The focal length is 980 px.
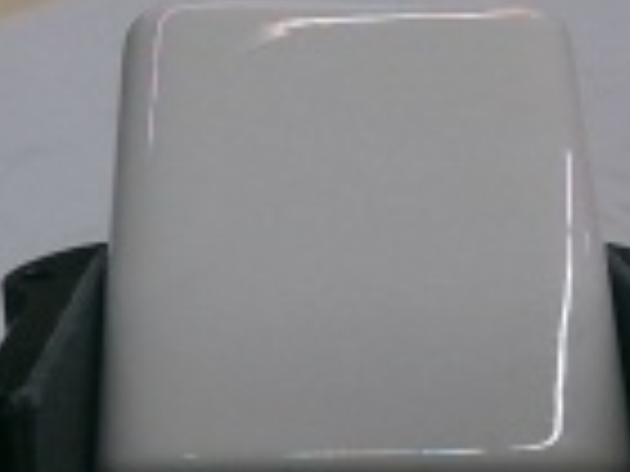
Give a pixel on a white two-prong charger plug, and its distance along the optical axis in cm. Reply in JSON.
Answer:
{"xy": [344, 262], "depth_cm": 9.8}

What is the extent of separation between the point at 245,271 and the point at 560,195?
0.033 meters

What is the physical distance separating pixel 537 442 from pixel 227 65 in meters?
0.053

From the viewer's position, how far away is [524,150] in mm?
104

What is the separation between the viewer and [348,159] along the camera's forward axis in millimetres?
103

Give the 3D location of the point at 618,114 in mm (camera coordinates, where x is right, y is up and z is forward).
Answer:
(116, 46, 386)

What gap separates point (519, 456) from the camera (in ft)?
0.294

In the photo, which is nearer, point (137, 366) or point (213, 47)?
point (137, 366)

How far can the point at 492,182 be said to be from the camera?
0.336ft

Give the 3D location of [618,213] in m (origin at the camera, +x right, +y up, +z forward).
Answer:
(0.104, 0.007, 0.345)

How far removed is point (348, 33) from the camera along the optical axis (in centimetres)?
11.4

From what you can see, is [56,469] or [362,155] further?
[362,155]

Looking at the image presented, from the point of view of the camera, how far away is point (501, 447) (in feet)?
0.294

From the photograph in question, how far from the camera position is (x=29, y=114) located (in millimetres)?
381

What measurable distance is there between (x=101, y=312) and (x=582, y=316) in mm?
48

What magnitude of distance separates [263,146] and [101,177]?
0.260 metres

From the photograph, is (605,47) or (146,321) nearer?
(146,321)

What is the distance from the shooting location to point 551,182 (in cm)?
10.3
